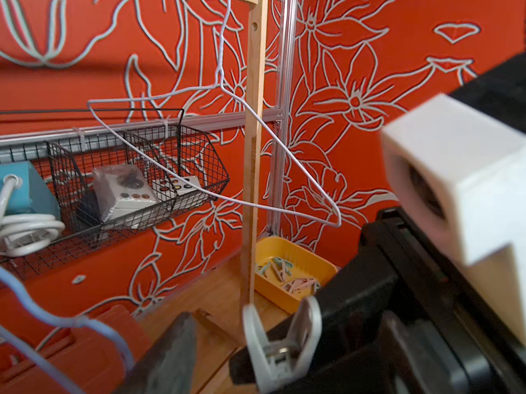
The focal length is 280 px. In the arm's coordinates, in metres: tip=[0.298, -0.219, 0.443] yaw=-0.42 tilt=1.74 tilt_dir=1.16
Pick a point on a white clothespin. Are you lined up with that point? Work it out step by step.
White clothespin: pixel (282, 358)
Where the gripper would land if it went straight down: (285, 375)
Error right in the picture ≈ -0.001 m
Error up in the picture ≈ 0.007 m
Picture right, in the arm's axes = (cos(yaw), sin(yaw)) = (cos(-0.42), sin(-0.42)) = (0.913, -0.408)
Picture up, in the arm's axes = (-sin(yaw), cos(yaw)) = (0.408, 0.913)
Move = error right * picture right + error up * picture up = -0.001 * (0.913, -0.408) + 0.007 * (0.408, 0.913) = (0.002, 0.007) m
Target = tip + move = (0.298, -0.219) + (0.002, 0.007) = (0.300, -0.212) m
Length of the move = sqrt(0.002^2 + 0.007^2) = 0.007 m
Lined up (within 0.02 m)? 0.007 < 0.02, so yes
